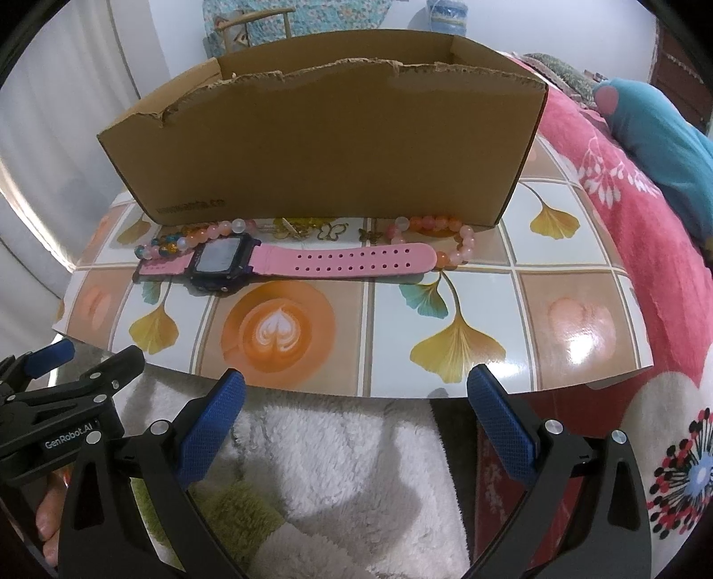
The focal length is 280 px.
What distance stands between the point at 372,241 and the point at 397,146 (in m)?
0.065

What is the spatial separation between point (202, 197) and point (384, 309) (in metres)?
0.154

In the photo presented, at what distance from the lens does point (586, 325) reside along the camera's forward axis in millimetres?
131

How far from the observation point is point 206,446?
6.9 centimetres

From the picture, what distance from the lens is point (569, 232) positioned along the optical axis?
16.5cm

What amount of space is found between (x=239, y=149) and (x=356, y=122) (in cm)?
7.2

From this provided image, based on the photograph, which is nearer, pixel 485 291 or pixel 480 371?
pixel 480 371

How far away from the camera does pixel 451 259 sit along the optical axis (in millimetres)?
160

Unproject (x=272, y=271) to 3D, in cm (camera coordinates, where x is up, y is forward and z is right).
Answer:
(1.4, 16.2, -5.0)

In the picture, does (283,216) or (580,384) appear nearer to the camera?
(580,384)

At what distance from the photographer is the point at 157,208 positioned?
18.3cm

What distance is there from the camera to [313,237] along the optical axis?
7.17 inches

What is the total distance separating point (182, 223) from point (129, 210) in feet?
0.418

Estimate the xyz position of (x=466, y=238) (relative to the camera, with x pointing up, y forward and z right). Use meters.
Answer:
(0.037, 0.167, 0.075)

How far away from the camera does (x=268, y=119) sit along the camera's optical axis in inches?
4.72

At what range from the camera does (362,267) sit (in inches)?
6.35

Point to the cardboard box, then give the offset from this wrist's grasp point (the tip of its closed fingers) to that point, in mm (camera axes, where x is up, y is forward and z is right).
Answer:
(330, 147), offset (118, 7, -14)

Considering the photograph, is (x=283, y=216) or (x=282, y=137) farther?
(x=283, y=216)

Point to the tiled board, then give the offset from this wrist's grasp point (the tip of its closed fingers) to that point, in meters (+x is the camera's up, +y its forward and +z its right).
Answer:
(575, 321), offset (0.019, 0.004, 0.143)
